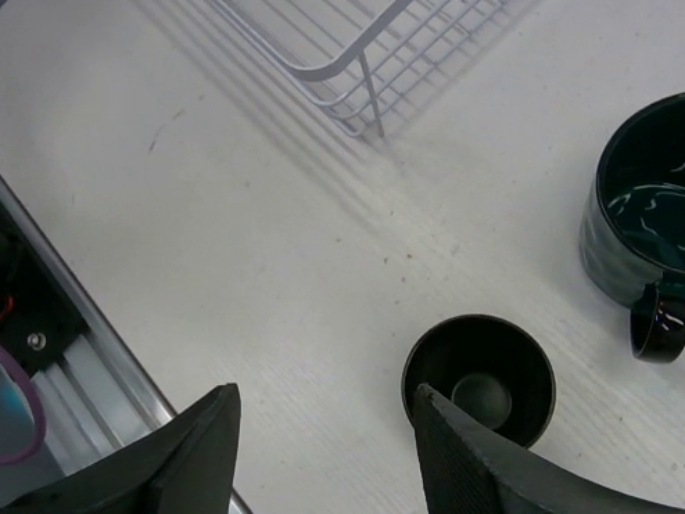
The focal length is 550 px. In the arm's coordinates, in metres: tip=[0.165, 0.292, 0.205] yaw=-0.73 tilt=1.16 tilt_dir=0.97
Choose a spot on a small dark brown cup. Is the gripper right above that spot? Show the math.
Small dark brown cup: pixel (481, 380)
Going straight down, the gripper lands at: (420, 430)
Offset right in the image: about 0.038 m
Offset up in the image: about 0.027 m
Image right, in the arm's axes = (cos(yaw), sin(yaw)) = (cos(-0.73), sin(-0.73)) = (0.745, -0.667)
Image up, in the arm's axes = (-sin(yaw), cos(yaw)) = (0.667, 0.745)
Move = offset right * image right + offset up * image up = 0.038 * (0.745, -0.667) + 0.027 * (0.667, 0.745) = (0.046, -0.005) m
Goal = tip + move = (0.165, 0.292) + (0.046, -0.005) = (0.211, 0.287) m
Length of the move = sqrt(0.046^2 + (-0.005)^2) = 0.046 m
Lined up (within 0.02 m)? 0.046 >= 0.02, so no
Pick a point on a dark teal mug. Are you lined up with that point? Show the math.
Dark teal mug: pixel (678, 209)
Going straight down, the gripper lands at: (420, 430)
Offset right in the image: about 0.152 m
Offset up in the image: about 0.118 m
Image right, in the arm's axes = (cos(yaw), sin(yaw)) = (cos(-0.73), sin(-0.73)) = (0.745, -0.667)
Image up, in the arm's axes = (-sin(yaw), cos(yaw)) = (0.667, 0.745)
Move = offset right * image right + offset up * image up = 0.152 * (0.745, -0.667) + 0.118 * (0.667, 0.745) = (0.192, -0.013) m
Goal = tip + move = (0.165, 0.292) + (0.192, -0.013) = (0.357, 0.279) m
Length of the move = sqrt(0.192^2 + (-0.013)^2) = 0.192 m
Lined up (within 0.02 m)? 0.192 >= 0.02, so no
